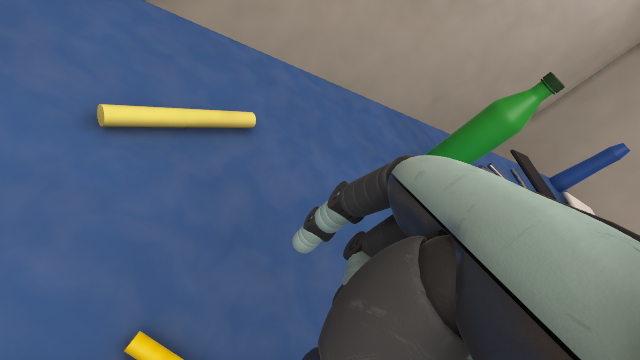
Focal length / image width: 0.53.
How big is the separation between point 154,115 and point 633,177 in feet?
9.053

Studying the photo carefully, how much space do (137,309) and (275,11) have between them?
1.460 m

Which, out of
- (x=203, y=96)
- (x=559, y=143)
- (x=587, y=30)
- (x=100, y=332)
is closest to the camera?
(x=100, y=332)

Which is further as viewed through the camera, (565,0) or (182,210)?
(565,0)

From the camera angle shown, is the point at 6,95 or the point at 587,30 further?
the point at 587,30

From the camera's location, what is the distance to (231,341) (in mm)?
304

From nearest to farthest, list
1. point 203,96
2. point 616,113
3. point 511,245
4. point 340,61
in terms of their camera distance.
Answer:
point 511,245, point 203,96, point 340,61, point 616,113

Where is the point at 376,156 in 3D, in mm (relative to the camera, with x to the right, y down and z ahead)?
(106, -44, 646)

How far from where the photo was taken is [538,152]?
2.582m

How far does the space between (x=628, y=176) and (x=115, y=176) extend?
2.801 m

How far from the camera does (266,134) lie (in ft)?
1.610

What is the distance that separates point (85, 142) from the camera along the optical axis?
325mm

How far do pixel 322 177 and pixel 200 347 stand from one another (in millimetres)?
287

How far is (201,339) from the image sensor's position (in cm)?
29.0

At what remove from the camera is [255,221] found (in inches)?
15.46

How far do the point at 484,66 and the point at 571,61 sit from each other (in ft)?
2.145

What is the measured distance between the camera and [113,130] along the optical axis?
0.350 meters

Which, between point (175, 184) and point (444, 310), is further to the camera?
point (175, 184)

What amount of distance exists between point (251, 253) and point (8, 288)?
191 mm

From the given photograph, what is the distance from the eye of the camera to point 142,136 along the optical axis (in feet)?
1.202

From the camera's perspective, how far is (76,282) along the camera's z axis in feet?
0.854

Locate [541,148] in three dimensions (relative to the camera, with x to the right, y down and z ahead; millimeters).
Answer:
(1650, -235, 2571)

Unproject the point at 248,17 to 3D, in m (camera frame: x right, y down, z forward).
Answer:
(-0.305, -0.694, 1.473)
